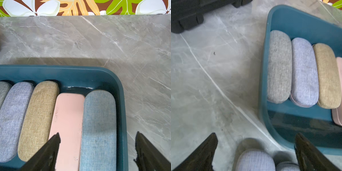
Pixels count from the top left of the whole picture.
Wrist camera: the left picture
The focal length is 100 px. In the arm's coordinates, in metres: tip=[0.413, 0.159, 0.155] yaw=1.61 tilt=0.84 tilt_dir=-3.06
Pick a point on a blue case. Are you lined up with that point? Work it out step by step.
Blue case: at (99, 116)
Where the gripper would land, going straight down: (98, 134)
Offset right in the image ≈ 0.002 m
Offset up in the image ≈ 0.026 m
Image right, in the arm's axes = (cos(yaw), sin(yaw)) = (cos(1.61), sin(1.61)) = (-0.039, 0.999)
Image up, in the arm's axes = (-sin(yaw), cos(yaw)) = (-0.999, -0.039)
Move = offset right · image right + offset up · image up = 0.002 · (-0.039, 0.999) + 0.026 · (-0.999, -0.039) = (-0.026, 0.001) m
New position = tip + move = (0.413, 0.159) + (-0.026, 0.001) = (0.387, 0.160) m
Length of the move = √((-0.026)² + 0.001²) = 0.026 m
Lined up (within 0.02 m)? 0.026 ≥ 0.02, so no
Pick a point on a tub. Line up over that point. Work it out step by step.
Tub: at (42, 68)
Where the gripper would land, going straight down: (98, 134)
Offset right in the image ≈ -0.120 m
Offset up in the image ≈ 0.119 m
Image right, in the arm's axes = (cos(yaw), sin(yaw)) = (cos(1.61), sin(1.61)) = (-0.039, 0.999)
Image up, in the arm's axes = (-sin(yaw), cos(yaw)) = (-0.999, -0.039)
Move = offset right · image right + offset up · image up = -0.120 · (-0.039, 0.999) + 0.119 · (-0.999, -0.039) = (-0.114, -0.125) m
New position = tip + move = (0.413, 0.159) + (-0.114, -0.125) = (0.299, 0.034) m
Length of the move = √((-0.114)² + (-0.125)²) = 0.169 m
Already lined up (within 0.02 m)? 0.169 ≥ 0.02, so no
